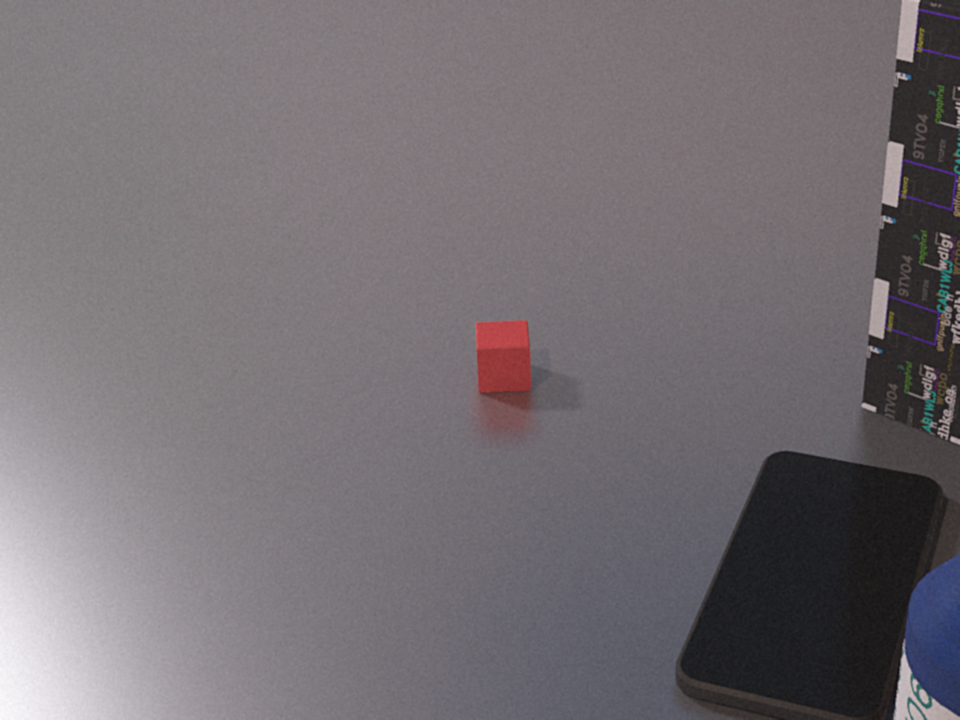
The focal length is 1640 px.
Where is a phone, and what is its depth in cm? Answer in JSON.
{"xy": [813, 591], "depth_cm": 61.8}
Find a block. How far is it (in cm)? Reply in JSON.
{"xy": [503, 356], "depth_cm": 75.2}
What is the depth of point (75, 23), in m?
1.224
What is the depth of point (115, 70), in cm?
113.7
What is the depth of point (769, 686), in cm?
57.5
